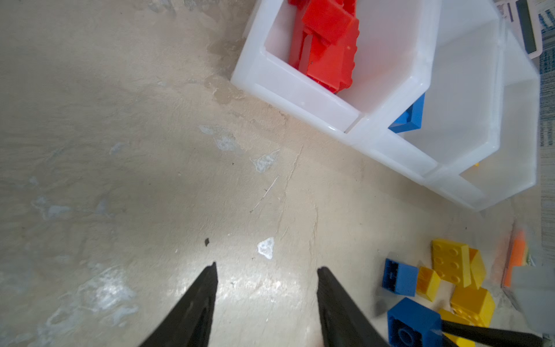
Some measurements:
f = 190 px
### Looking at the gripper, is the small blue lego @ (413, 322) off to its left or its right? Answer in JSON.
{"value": "right"}

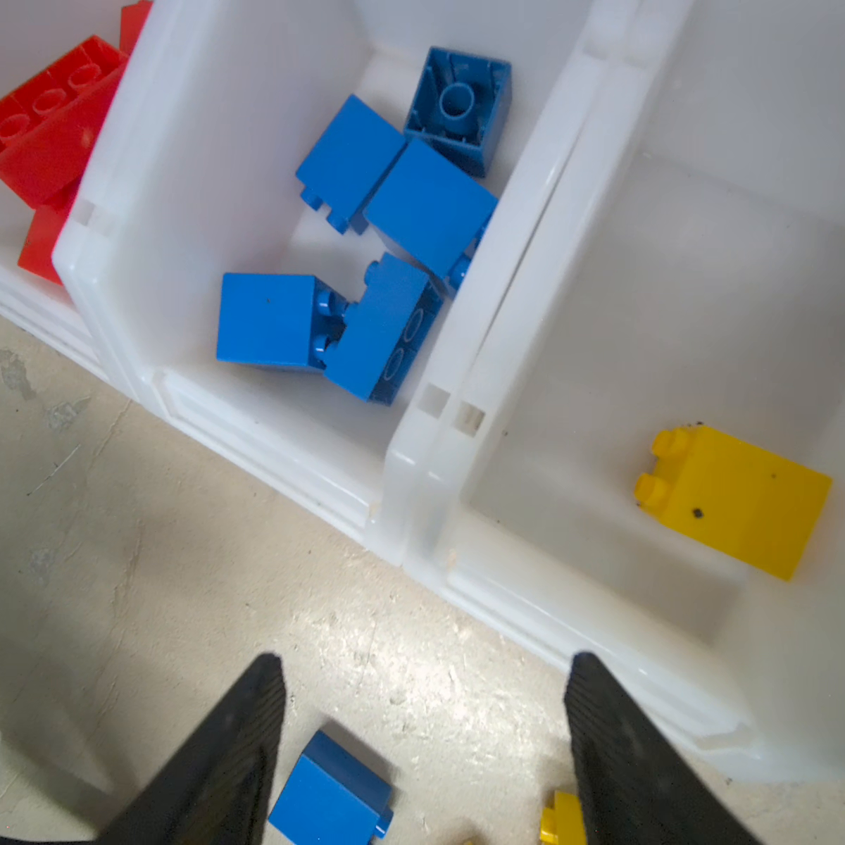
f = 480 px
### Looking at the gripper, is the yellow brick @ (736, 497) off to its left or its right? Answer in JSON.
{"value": "right"}

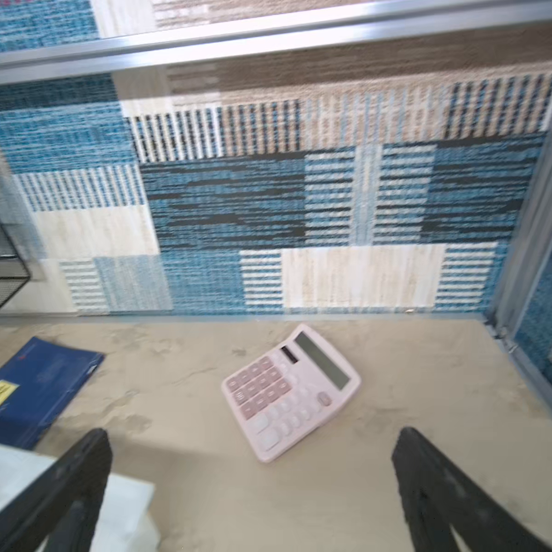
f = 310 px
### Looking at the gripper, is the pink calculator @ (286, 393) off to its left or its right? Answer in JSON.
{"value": "right"}

